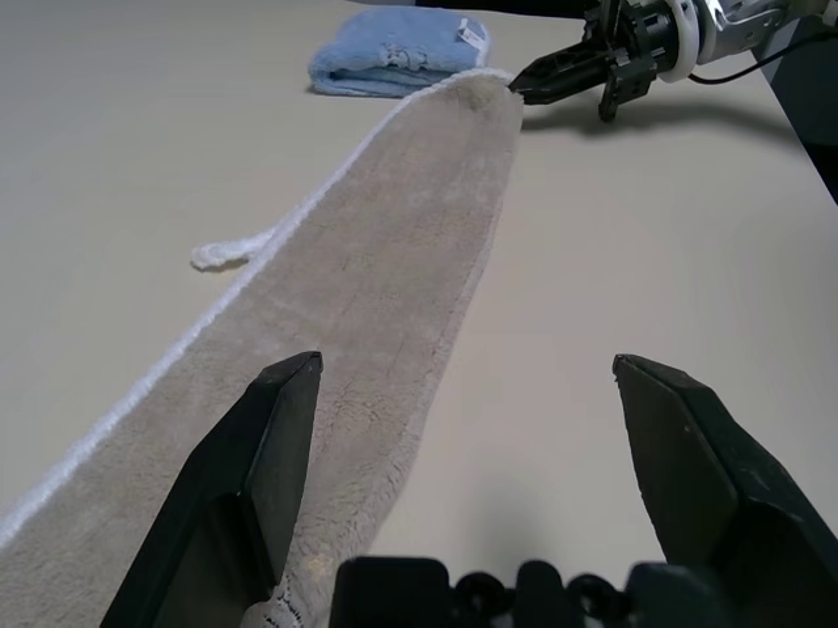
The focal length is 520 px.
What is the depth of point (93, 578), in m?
0.17
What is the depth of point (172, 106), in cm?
46.8
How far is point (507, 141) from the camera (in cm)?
41.0
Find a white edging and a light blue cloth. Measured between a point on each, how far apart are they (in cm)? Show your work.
White edging: at (80, 452), depth ≈ 20.4 cm
Light blue cloth: at (388, 51), depth ≈ 45.1 cm
Difference in the image plane ≈ 30.8 cm
Depth difference = 45.1 - 20.4 = 24.7 cm
Distance = sqrt(difference in the image plane^2 + depth difference^2) = sqrt(30.8^2 + 24.7^2) = 39.5 cm
